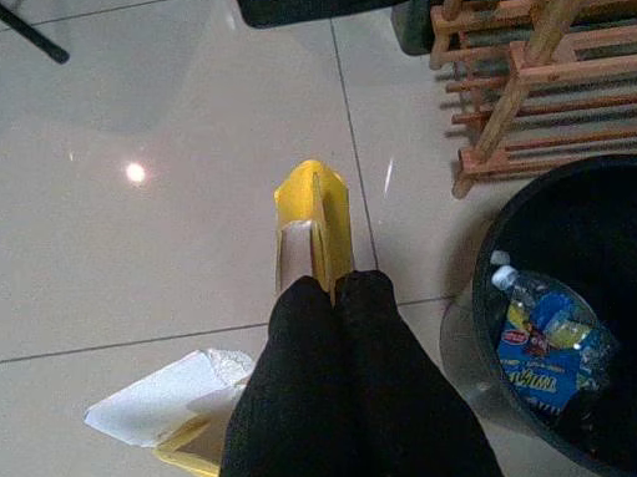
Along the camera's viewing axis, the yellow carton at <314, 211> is 4.8 inches out.
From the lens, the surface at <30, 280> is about 29.6 inches away.
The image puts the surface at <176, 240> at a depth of 29.4 inches.
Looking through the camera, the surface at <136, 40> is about 33.3 inches away.
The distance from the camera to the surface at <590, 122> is 29.1 inches.
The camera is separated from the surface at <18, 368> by 28.3 inches.
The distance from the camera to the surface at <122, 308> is 28.6 inches.
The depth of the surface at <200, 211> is 29.7 inches.
